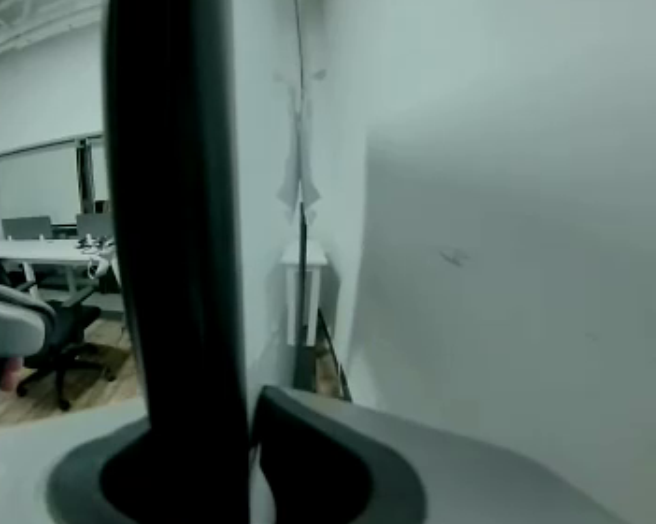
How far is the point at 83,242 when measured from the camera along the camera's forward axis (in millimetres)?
1924

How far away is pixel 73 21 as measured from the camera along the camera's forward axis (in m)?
1.335

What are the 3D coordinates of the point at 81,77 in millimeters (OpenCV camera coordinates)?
(-2269, -1833, 1724)

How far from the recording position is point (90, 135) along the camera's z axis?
6.392 feet

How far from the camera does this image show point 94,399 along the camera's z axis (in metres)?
1.304

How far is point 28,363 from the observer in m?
0.981

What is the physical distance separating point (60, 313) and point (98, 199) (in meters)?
1.594

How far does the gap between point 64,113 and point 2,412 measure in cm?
275.1

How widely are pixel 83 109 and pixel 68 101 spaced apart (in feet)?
0.708

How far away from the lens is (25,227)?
1917 mm

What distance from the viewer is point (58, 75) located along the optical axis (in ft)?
5.366

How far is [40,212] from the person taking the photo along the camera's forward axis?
2.052 m

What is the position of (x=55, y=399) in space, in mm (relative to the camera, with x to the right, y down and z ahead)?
(-1696, 964, 1192)

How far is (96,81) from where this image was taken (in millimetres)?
1788

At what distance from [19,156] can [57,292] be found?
5.514 ft

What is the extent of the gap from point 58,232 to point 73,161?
0.818m

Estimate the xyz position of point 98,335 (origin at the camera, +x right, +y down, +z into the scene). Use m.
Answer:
(-1.964, 0.699, 1.909)

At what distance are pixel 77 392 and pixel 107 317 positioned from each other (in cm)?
112.7
